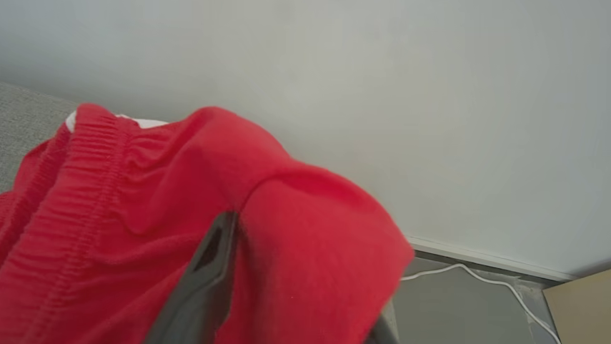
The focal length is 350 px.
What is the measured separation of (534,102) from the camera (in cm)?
44.9

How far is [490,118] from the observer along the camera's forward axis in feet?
1.548

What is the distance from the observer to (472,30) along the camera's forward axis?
37.7 centimetres

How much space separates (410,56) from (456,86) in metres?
0.073

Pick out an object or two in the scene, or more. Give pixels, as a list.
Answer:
- white cable (524,307)
- garment (111,227)

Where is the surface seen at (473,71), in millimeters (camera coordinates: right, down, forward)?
(190, -113, 416)

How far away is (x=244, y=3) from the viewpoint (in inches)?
14.16

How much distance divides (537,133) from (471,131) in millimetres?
86

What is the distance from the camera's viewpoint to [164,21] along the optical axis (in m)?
0.370

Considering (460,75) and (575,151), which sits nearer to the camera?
(460,75)

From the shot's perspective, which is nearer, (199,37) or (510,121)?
(199,37)

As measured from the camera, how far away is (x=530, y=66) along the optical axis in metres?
0.408

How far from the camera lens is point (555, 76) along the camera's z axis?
1.374 ft

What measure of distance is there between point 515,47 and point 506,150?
0.172 m

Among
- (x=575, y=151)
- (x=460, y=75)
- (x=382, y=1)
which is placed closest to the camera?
(x=382, y=1)

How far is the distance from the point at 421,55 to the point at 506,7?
8.7cm

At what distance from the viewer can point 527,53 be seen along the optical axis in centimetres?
39.6

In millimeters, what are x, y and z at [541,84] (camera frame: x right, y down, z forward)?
(275, -101, 428)
